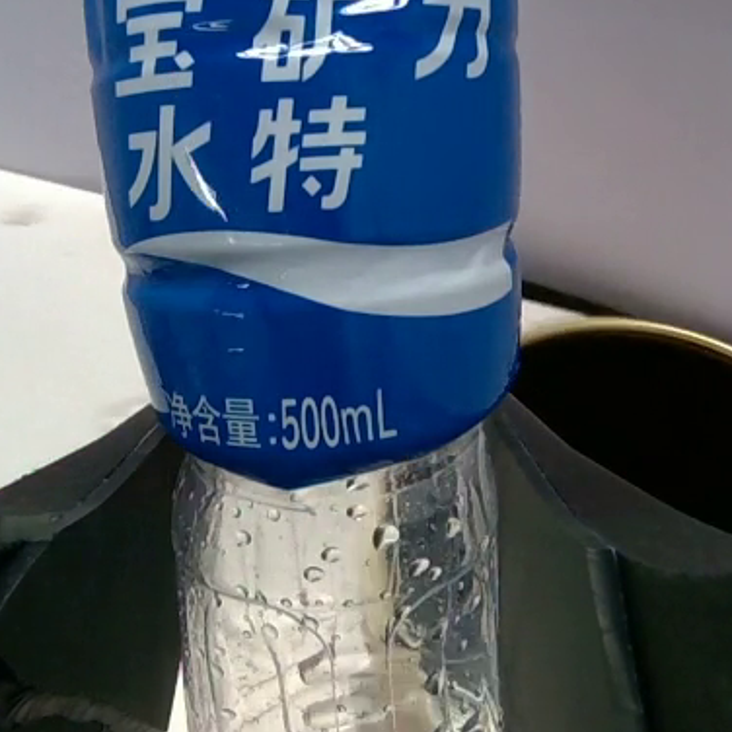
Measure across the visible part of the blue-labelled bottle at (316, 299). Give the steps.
Actual size ≈ 5.4 cm
Edges: (127, 299), (518, 299)
Size in the image = 518 - 127 = 391 px
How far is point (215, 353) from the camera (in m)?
0.096
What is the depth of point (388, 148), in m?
0.093
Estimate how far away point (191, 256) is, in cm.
9.6
